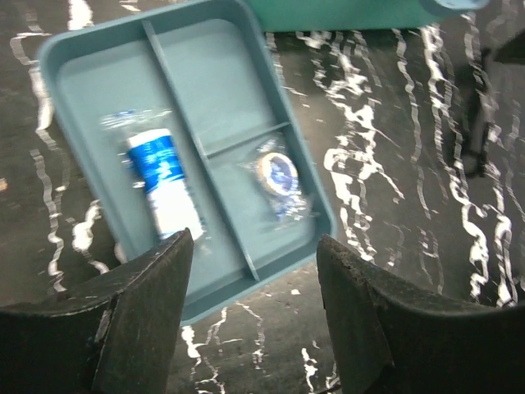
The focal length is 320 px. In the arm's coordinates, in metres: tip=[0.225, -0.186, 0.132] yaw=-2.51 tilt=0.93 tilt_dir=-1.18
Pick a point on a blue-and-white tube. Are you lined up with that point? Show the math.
Blue-and-white tube: at (164, 185)
Where the gripper would land if lowered vertically: (211, 225)
Error right in the picture: about -0.038 m
Error up in the picture: about 0.030 m
Picture right, in the arm's axes = (cos(yaw), sin(yaw)) = (cos(-2.51), sin(-2.51)) = (-0.807, -0.590)
Picture up, in the arm's axes = (-sin(yaw), cos(yaw)) = (0.590, -0.807)
Move = error right * picture right + error up * picture up = -0.038 * (-0.807, -0.590) + 0.030 * (0.590, -0.807) = (0.048, -0.002) m
Target = tip + move = (0.225, -0.186) + (0.048, -0.002) = (0.273, -0.188) m
Length of the move = sqrt(0.048^2 + (-0.002)^2) = 0.048 m
Lined up (within 0.02 m)? 0.048 >= 0.02, so no
